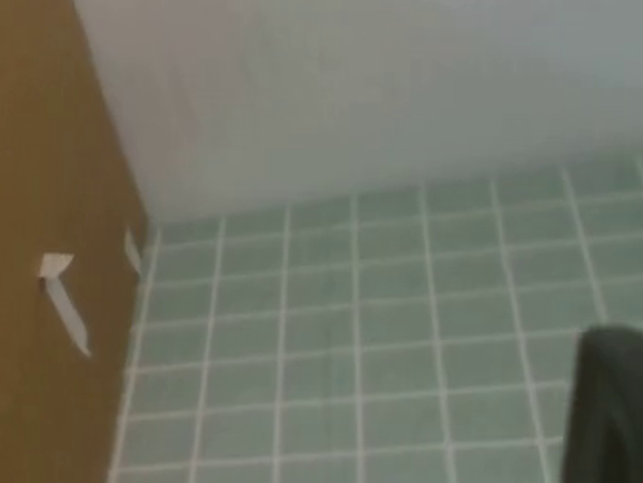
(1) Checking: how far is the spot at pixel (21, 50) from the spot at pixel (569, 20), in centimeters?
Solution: 35.3
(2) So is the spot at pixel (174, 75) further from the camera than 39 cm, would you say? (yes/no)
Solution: yes
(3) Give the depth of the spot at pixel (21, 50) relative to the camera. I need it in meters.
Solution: 0.604
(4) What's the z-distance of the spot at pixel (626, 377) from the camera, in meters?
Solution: 0.098
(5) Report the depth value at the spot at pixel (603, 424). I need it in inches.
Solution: 4.0
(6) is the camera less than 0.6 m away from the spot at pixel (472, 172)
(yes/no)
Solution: no
